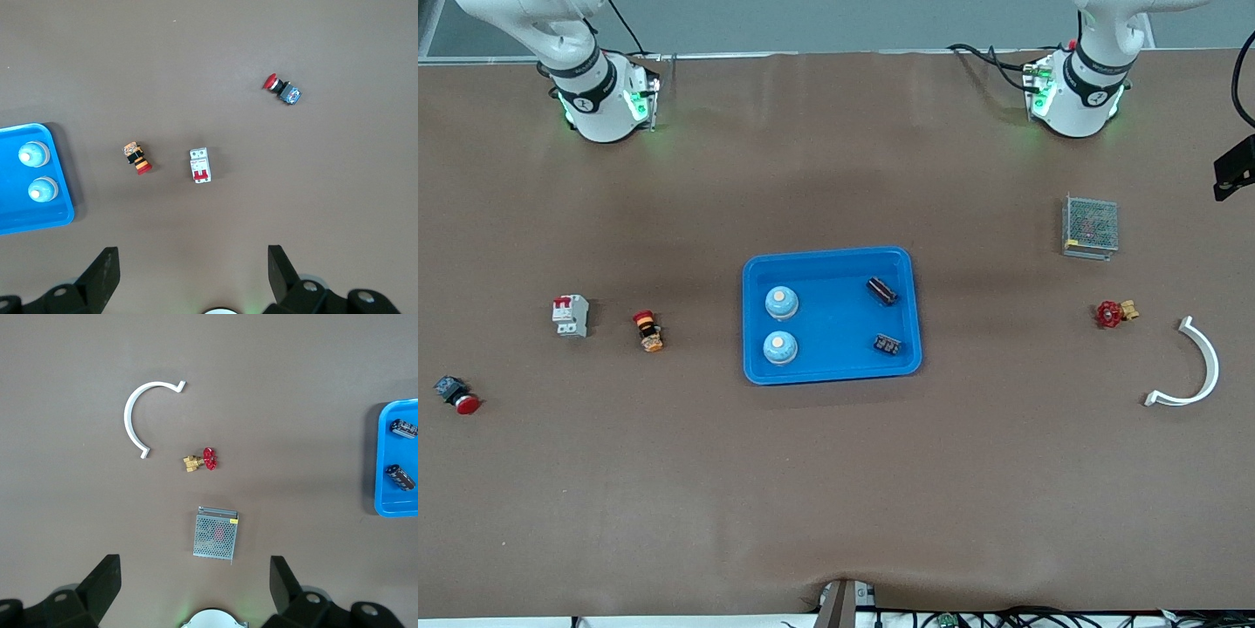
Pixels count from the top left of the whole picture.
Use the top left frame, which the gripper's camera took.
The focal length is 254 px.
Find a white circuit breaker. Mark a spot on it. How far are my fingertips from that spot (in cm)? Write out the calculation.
Where the fingertips would meet: pixel (193, 250), depth ≈ 16.4 cm
White circuit breaker: pixel (201, 165), depth ≈ 55.8 cm
Ahead = object depth - fingertip depth = 55.8 - 16.4 = 39.4 cm
Right of the fingertips ≈ -0.9 cm
Down from the fingertips ≈ -4.3 cm
Straight-line distance = √(ahead² + right² + down²) = √(39.4² + (-0.9)² + (-4.3)²) = 39.6 cm
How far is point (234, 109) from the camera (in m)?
0.593
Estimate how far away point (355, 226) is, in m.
0.646
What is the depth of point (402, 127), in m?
0.588
